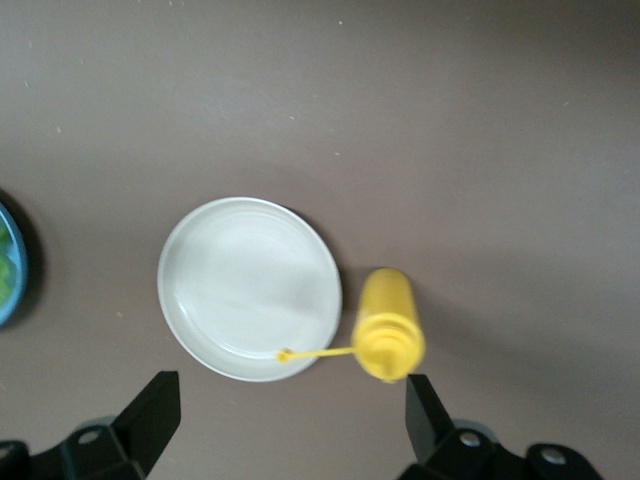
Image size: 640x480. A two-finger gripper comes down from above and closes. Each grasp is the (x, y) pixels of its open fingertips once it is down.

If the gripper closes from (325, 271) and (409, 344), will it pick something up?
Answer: No

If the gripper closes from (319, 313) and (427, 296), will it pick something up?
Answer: No

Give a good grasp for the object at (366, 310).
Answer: [[344, 301], [426, 374]]

